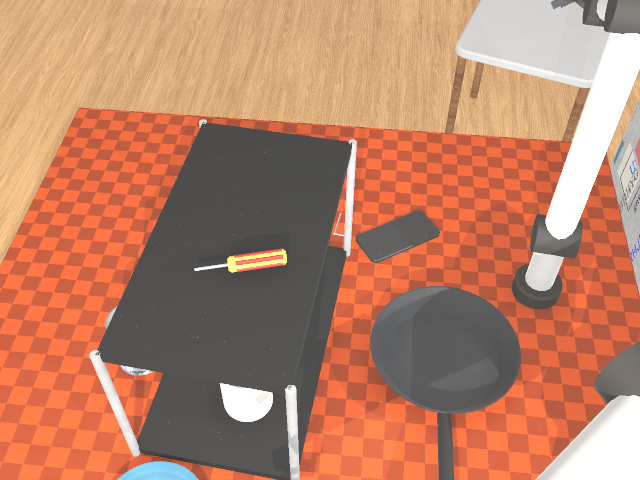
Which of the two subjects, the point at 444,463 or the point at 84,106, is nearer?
the point at 444,463

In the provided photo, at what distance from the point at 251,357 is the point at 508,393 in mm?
484

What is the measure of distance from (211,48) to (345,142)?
206.0 cm

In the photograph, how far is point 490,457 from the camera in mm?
1092

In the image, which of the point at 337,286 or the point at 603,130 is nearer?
the point at 603,130

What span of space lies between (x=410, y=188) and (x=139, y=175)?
55.0cm

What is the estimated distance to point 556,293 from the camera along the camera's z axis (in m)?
1.250

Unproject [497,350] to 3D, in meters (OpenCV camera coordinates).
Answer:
(0.294, 0.183, 1.206)

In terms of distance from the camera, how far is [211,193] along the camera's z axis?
1.068 m

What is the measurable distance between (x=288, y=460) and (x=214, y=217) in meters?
0.372

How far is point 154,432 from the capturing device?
3.606 ft

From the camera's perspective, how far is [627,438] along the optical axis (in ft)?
2.184

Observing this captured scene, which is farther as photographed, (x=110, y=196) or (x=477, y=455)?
(x=110, y=196)

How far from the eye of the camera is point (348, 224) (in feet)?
4.197

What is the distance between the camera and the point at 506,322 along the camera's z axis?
1199 millimetres

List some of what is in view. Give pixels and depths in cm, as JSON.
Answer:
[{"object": "phone", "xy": [397, 236], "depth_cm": 136.8}, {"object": "pan", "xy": [445, 356], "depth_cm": 120.2}]

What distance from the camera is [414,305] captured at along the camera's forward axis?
1.247 meters

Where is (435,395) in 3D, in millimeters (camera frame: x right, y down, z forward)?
(183, 246, 1154)
